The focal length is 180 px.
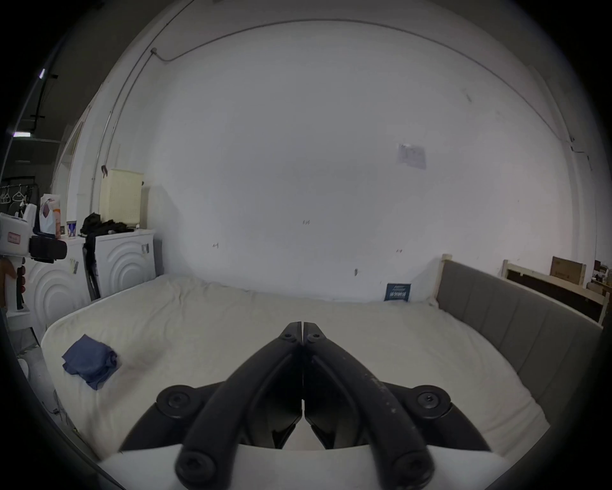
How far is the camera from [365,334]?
0.703m

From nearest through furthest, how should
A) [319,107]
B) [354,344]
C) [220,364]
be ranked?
[220,364]
[354,344]
[319,107]

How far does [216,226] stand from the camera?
3.898 ft

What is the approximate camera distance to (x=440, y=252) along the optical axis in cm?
103.3

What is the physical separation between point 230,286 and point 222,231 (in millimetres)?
396

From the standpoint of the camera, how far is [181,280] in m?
1.071

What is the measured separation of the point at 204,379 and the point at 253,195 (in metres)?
1.045

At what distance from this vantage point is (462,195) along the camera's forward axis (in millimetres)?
964

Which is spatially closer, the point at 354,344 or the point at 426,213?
the point at 354,344

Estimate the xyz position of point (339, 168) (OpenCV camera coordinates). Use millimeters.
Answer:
(210, -481, 1056)

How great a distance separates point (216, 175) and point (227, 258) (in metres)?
0.610

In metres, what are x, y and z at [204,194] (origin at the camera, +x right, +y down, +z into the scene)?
(-0.756, -0.382, 1.175)

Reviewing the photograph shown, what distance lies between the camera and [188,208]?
1207 mm

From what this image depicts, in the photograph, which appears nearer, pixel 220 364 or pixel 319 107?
pixel 220 364

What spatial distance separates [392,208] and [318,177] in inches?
19.91

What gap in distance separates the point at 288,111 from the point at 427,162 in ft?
3.375

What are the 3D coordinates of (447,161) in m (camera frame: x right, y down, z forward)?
(1.021, -0.604, 0.953)

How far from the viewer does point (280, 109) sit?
1037 mm

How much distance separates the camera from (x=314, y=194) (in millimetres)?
1092

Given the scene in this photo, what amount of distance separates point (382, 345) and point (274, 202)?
0.986 meters

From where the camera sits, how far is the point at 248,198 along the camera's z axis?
1.139 meters

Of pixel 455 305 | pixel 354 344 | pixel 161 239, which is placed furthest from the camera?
pixel 161 239

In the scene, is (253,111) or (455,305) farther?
(253,111)
